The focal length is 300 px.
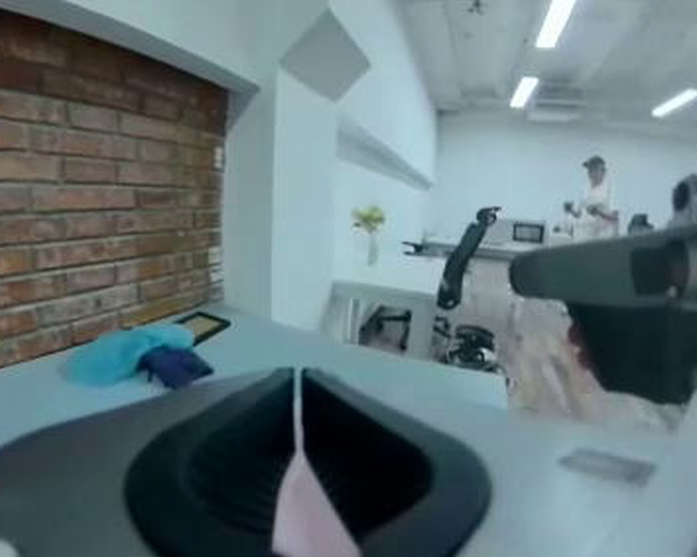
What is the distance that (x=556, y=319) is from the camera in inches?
117.50

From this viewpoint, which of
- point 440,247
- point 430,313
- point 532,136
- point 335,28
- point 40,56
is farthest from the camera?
point 532,136

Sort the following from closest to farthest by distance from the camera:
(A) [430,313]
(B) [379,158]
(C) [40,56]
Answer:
1. (C) [40,56]
2. (A) [430,313]
3. (B) [379,158]

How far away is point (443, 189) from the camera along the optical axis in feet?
16.035

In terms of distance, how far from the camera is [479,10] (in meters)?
2.132

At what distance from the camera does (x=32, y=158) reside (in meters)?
0.328

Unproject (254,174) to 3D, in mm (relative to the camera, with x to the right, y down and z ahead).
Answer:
(-266, -300, 789)

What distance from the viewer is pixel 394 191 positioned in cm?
296.7

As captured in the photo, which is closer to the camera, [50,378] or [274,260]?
[50,378]

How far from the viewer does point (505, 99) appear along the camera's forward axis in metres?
4.133

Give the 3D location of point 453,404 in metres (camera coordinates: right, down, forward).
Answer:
(0.188, 0.223, 0.520)

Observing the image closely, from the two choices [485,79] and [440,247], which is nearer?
[440,247]

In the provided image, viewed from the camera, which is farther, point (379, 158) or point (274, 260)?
point (379, 158)

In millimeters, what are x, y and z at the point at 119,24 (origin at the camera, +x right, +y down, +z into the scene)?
(-408, -459, 316)

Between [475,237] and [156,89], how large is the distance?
2299 mm

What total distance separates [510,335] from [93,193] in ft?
9.916

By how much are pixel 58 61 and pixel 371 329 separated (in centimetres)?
263.7

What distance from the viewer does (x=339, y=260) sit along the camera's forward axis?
150.8 cm

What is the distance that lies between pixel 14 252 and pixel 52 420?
0.315 m

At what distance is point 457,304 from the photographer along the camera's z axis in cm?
235.9

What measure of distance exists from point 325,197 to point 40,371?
98.9cm

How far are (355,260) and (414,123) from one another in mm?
2146

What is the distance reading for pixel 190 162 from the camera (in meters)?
0.696
